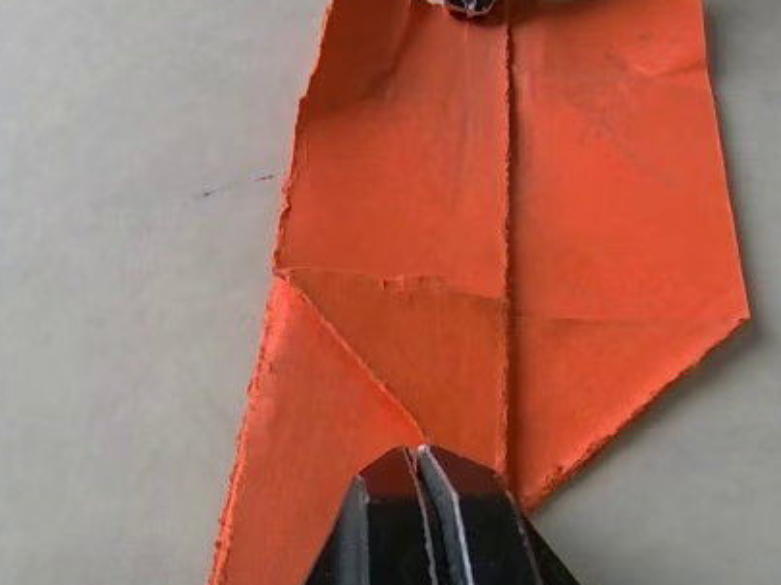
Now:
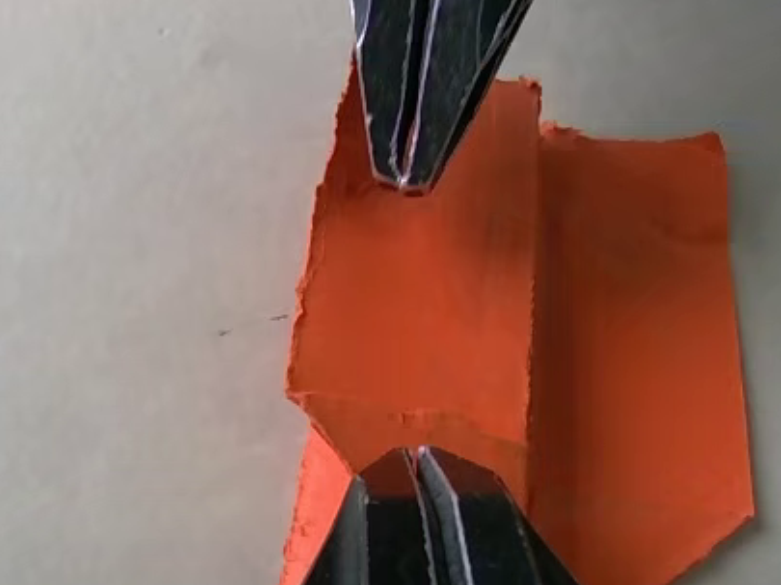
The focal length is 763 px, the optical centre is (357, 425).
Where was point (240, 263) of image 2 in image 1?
[228, 132]
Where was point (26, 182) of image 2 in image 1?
[23, 67]
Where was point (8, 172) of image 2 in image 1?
[7, 59]
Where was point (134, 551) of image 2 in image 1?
[105, 395]
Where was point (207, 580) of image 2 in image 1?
[177, 421]
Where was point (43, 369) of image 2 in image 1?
[27, 232]
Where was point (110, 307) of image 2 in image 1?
[98, 175]
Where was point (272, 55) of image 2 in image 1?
out of view
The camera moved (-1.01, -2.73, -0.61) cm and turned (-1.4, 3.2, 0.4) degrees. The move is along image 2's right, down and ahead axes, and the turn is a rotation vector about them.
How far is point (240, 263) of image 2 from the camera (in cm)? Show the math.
Same point in image 1: (228, 132)
Lens distortion: small
Corrected for the turn = (228, 132) rotated by (1.4, -3.2, -0.4) degrees = (180, 108)
Parallax in y = 108 - 263 = -155 px
Pixels from centre = 108 - 425 = -317 px
Depth = (focal length * move down - pixels from centre * move ahead) / parallax = (763 * (-2.73) - (-317) * (-0.61)) / (-155) = (-2082.99 - 193.37) / (-155) = -2276.36 / (-155) = 14.7 cm
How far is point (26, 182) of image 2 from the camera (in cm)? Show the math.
Same point in image 1: (23, 67)
Lens distortion: small
Corrected for the turn = (23, 67) rotated by (1.4, -3.2, -0.4) degrees = (-36, 37)
Parallax in y = 37 - 182 = -145 px
Pixels from centre = 37 - 425 = -388 px
Depth = (focal length * move down - pixels from centre * move ahead) / parallax = (763 * (-2.73) - (-388) * (-0.61)) / (-145) = (-2082.99 - 236.68) / (-145) = -2319.67 / (-145) = 16.0 cm
